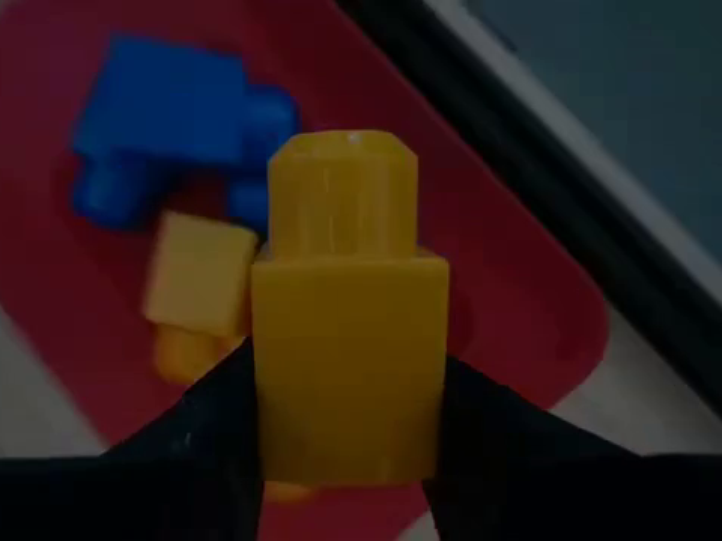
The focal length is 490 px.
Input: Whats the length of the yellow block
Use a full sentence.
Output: A ruler laid along the yellow block would read about 6.1 cm.
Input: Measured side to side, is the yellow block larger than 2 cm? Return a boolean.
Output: true
